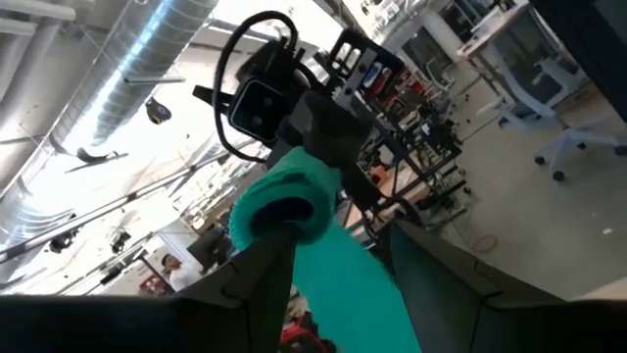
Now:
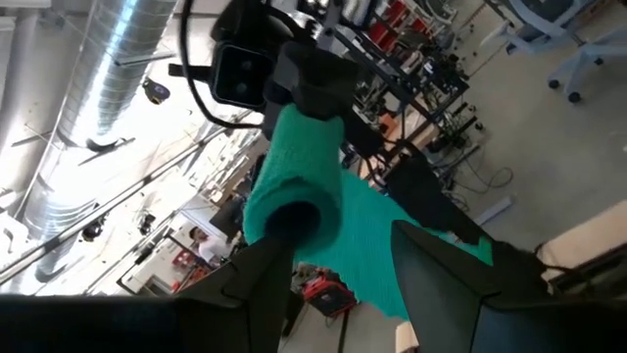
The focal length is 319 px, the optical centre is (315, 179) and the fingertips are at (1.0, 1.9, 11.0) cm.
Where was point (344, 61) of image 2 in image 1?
[356, 119]
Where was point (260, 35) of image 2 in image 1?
[285, 79]
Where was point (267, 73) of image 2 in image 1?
[284, 113]
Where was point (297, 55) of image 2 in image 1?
[315, 105]
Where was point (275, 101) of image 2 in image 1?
[286, 140]
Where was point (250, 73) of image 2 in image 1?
[268, 109]
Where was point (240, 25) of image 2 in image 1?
[270, 65]
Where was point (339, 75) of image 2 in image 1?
[349, 131]
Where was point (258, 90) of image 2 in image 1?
[272, 127]
